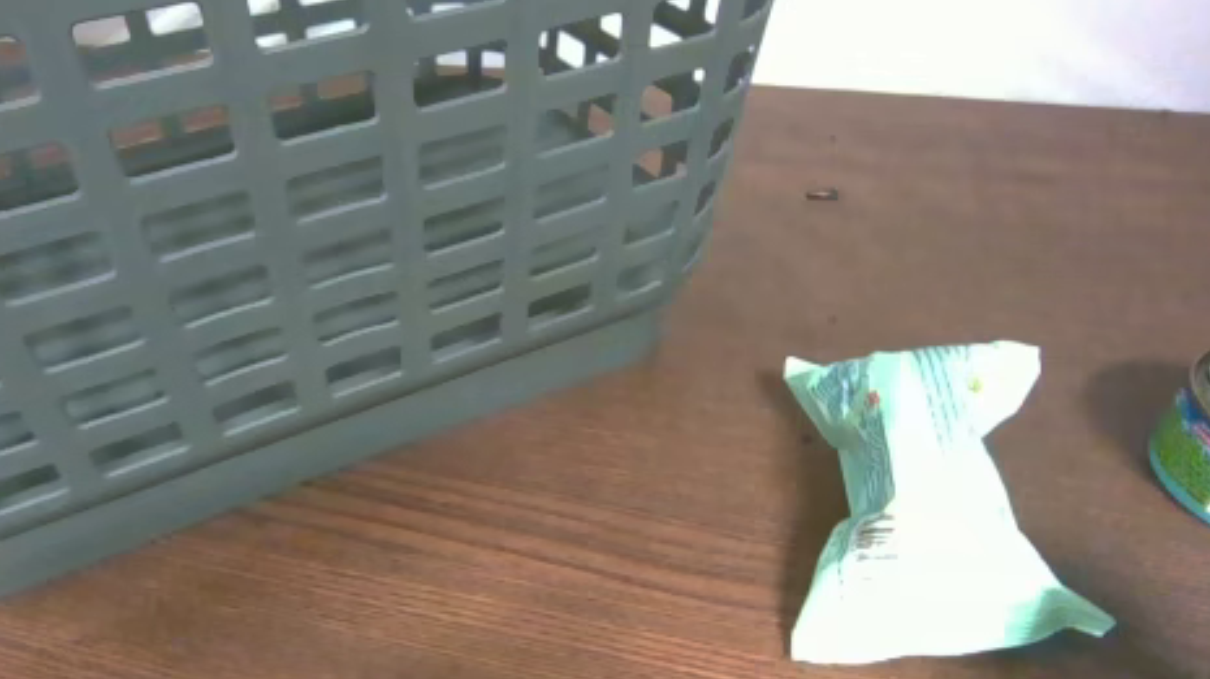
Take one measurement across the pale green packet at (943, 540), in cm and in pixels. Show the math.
Real size ≈ 9.7 cm
Edges: (927, 350), (953, 654)
Size in the image = √((953 − 927)² + (654 − 350)²) = 305 px
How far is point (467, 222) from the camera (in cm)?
25.7
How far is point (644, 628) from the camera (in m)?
0.26
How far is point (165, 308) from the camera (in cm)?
22.5
